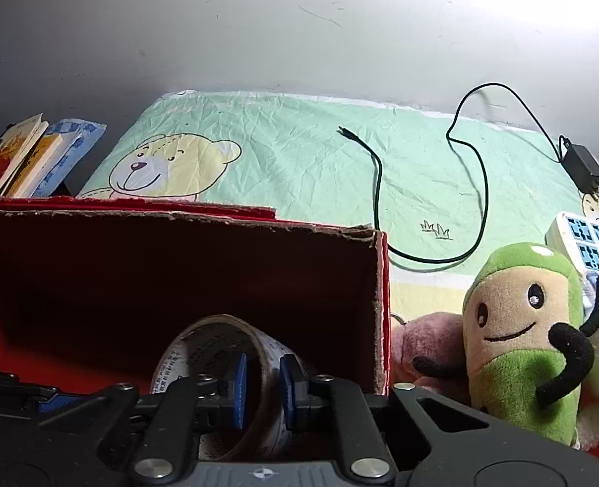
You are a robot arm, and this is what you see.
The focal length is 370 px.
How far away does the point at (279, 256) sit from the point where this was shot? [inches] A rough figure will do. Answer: about 7 in
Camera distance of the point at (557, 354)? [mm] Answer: about 124 mm
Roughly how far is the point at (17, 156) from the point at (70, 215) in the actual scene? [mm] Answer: about 353 mm
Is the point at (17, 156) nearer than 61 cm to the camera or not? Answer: yes
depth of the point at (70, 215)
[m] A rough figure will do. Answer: about 0.16 m
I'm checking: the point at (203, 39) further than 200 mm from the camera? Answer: yes
